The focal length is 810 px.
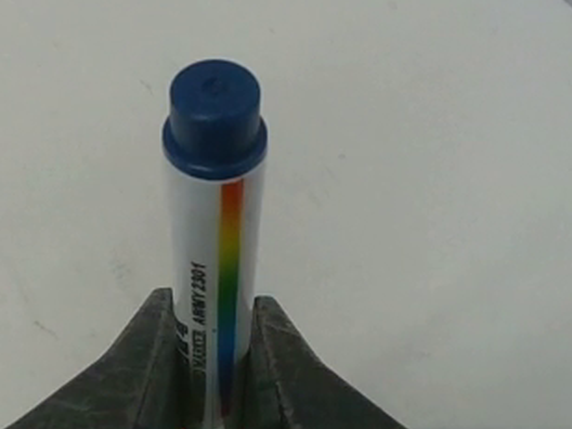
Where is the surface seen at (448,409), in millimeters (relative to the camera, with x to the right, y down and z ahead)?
(57, 69, 291)

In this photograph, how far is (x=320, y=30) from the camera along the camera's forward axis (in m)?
0.363

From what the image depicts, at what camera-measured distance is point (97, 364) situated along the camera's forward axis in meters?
0.105

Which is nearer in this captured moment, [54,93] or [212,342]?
[212,342]

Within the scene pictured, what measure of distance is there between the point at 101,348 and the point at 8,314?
0.038 meters

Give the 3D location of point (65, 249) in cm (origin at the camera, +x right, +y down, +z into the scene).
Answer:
(-8.6, 1.4, 30.7)

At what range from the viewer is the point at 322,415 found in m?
0.089

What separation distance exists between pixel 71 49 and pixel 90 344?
0.136 m

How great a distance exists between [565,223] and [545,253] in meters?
0.016

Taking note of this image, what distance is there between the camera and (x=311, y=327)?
30.1 centimetres

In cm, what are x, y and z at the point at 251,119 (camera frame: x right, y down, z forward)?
(-0.4, -1.0, 8.4)

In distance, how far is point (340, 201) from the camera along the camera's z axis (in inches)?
12.81

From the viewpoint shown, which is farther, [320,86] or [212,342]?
[320,86]

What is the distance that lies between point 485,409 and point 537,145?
0.116m

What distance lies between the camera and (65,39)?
13.83 inches

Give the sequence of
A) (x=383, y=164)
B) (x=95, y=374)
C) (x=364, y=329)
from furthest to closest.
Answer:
(x=383, y=164) > (x=364, y=329) > (x=95, y=374)

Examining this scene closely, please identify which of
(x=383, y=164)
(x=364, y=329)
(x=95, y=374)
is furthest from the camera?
(x=383, y=164)

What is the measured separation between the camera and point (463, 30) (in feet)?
1.210

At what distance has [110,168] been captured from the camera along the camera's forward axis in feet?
1.066

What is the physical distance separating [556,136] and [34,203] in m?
0.217

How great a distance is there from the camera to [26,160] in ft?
1.060

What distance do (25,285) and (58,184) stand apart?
1.74 inches

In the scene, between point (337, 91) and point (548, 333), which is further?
point (337, 91)
